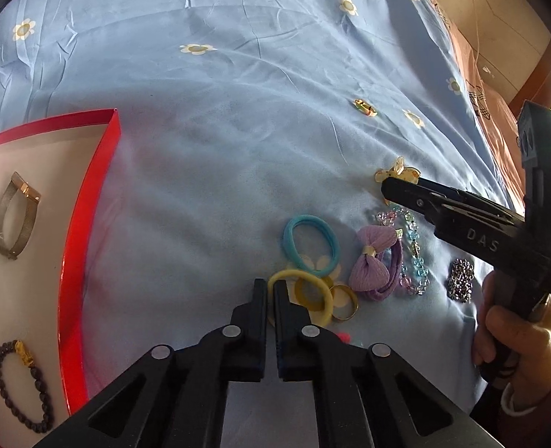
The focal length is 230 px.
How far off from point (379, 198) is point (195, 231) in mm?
142

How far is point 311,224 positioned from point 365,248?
0.124 ft

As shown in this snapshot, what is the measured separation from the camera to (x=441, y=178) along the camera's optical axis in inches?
8.39

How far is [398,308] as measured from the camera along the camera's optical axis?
0.13 m

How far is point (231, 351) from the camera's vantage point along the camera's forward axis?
6.9 centimetres

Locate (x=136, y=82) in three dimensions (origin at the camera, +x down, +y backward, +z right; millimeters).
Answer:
(-143, -165, -138)

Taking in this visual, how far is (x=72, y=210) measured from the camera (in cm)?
10.8

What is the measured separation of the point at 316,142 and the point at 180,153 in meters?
0.11

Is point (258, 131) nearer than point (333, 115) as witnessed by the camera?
Yes

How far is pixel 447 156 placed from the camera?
0.853 ft

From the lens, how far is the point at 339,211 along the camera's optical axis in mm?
157

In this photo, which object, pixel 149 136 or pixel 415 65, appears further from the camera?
pixel 415 65

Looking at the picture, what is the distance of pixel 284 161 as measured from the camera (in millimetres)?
164

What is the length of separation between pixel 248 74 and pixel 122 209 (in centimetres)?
18.7

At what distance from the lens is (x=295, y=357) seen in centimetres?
6.7

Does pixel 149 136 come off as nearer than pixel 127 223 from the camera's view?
No

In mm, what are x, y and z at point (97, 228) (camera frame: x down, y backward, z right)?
(2, -112, -111)
